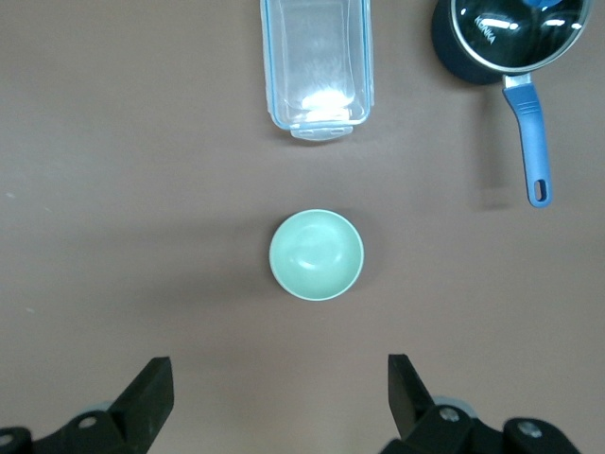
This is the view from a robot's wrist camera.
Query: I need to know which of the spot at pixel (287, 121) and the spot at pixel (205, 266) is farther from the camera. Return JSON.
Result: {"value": "spot at pixel (205, 266)"}
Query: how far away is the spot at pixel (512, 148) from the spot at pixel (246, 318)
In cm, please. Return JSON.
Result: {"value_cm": 49.0}
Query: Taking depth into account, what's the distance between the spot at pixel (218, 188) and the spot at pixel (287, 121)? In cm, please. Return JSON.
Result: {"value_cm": 15.2}
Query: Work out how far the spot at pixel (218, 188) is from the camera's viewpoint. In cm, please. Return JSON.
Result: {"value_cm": 55.9}
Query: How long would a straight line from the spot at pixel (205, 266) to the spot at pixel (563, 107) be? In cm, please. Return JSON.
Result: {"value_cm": 59.4}
